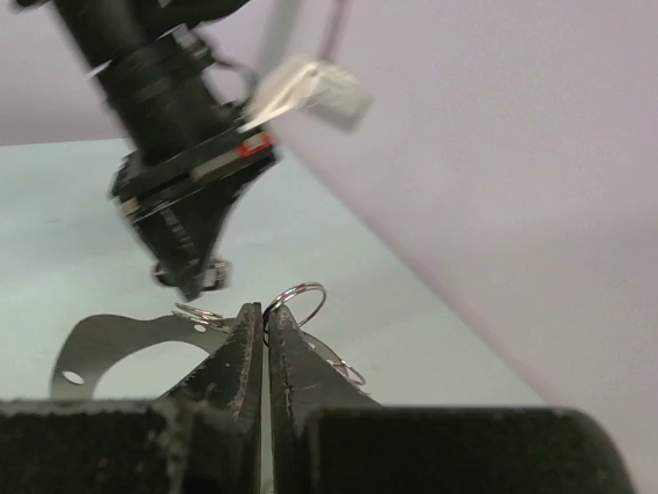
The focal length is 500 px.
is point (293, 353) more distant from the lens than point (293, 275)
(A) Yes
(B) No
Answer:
B
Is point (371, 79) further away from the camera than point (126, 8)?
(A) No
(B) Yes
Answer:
B
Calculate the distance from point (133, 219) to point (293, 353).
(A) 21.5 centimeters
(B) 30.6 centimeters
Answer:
A
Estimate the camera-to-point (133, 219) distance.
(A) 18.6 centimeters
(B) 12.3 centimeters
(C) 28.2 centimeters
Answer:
C
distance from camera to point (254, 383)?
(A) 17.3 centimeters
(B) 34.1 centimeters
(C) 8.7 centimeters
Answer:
C
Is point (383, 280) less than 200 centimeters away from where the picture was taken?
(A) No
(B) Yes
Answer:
B
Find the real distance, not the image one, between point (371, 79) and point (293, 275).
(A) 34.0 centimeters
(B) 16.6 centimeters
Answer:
A
